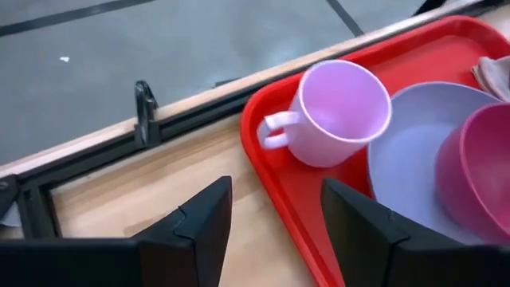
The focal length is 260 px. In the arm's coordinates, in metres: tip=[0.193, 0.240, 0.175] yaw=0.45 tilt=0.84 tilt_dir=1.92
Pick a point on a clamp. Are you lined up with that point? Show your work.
Clamp: at (146, 108)
Going straight down, the gripper lands at: (248, 245)
Gap right in the image ≈ -0.114 m
Gap up in the image ≈ 0.129 m
Image right, in the arm's axes = (cos(yaw), sin(yaw)) = (cos(0.45), sin(0.45)) = (0.900, 0.435)
Image up, in the arm's axes = (-sin(yaw), cos(yaw)) = (-0.435, 0.900)
Move = gap right × image right + gap up × image up = -0.114 × (0.900, 0.435) + 0.129 × (-0.435, 0.900) = (-0.159, 0.067) m
Target = tip + move = (0.193, 0.240) + (-0.159, 0.067) = (0.034, 0.307) m
Length of the move = √((-0.159)² + 0.067²) = 0.173 m
Lined up (within 0.02 m)? 0.173 ≥ 0.02, so no
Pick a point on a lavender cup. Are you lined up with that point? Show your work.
Lavender cup: at (334, 112)
Going straight down, the gripper lands at: (248, 245)
Gap right in the image ≈ 0.096 m
Gap up in the image ≈ 0.144 m
Image right, in the arm's axes = (cos(yaw), sin(yaw)) = (cos(0.45), sin(0.45)) = (0.900, 0.435)
Image up, in the arm's axes = (-sin(yaw), cos(yaw)) = (-0.435, 0.900)
Move = gap right × image right + gap up × image up = 0.096 × (0.900, 0.435) + 0.144 × (-0.435, 0.900) = (0.024, 0.171) m
Target = tip + move = (0.193, 0.240) + (0.024, 0.171) = (0.217, 0.411) m
Length of the move = √(0.024² + 0.171²) = 0.173 m
Lined up (within 0.02 m)? 0.173 ≥ 0.02, so no
